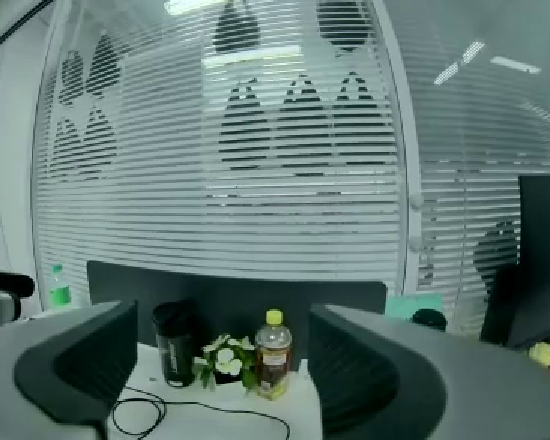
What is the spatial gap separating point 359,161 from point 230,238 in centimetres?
36.7

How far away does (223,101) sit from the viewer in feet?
1.797

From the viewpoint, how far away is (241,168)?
1.832ft

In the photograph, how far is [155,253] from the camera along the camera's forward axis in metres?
0.582

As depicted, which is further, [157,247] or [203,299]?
[157,247]

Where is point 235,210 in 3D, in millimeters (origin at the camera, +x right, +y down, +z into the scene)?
(-99, -22, 564)

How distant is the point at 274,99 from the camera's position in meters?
0.538

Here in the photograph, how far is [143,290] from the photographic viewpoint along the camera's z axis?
521 millimetres

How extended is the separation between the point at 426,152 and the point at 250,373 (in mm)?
608

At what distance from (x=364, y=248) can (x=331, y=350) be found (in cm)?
49.9

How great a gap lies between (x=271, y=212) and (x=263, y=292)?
7.35 inches

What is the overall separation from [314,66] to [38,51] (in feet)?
5.207

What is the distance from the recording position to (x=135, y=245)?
1.918 feet

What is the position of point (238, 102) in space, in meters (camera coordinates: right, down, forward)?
(-0.089, -0.310, 0.546)

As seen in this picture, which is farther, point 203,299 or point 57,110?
point 57,110

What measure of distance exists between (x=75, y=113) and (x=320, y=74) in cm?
86.1

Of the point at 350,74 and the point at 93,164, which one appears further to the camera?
the point at 93,164

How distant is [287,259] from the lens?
559mm

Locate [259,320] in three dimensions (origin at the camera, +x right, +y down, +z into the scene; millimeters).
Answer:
(-30, 229, 505)

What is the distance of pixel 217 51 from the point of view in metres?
0.533

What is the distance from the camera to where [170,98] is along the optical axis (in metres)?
0.554
